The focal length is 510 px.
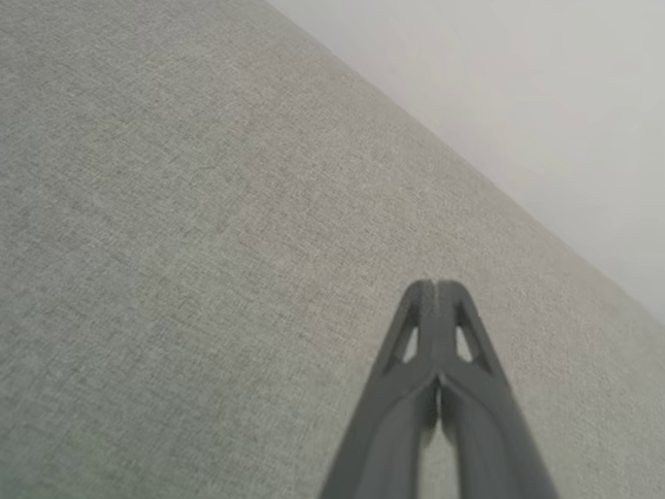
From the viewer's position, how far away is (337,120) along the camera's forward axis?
14.00 inches

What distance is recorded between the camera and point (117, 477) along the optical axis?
173 millimetres

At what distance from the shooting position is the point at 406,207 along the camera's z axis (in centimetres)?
32.7

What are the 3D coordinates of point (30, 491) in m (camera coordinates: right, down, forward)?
(-0.082, 0.067, 0.163)

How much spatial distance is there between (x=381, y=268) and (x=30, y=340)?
153 millimetres

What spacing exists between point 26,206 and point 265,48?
219mm

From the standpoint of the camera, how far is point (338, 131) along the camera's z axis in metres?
0.345

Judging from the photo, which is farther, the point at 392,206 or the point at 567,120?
the point at 567,120

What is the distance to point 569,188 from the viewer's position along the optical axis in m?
0.658

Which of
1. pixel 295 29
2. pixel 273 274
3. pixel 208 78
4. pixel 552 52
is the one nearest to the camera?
pixel 273 274

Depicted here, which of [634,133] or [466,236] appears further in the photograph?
[634,133]

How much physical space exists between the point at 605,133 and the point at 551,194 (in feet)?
0.372

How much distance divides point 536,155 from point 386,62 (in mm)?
235

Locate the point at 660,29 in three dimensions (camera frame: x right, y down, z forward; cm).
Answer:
(38.0, -25.9, 51.2)

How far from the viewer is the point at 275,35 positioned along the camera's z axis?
0.402 metres

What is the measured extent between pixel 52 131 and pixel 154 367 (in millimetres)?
110

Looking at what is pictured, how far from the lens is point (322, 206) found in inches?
11.19

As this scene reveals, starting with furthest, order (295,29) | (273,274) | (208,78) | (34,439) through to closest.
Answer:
1. (295,29)
2. (208,78)
3. (273,274)
4. (34,439)

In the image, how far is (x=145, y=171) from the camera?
0.789 feet

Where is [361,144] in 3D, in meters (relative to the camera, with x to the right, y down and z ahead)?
(0.020, -0.072, 0.349)

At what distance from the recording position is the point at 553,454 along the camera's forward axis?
10.15 inches

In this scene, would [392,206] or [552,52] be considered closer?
[392,206]

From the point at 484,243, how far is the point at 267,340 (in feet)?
0.630
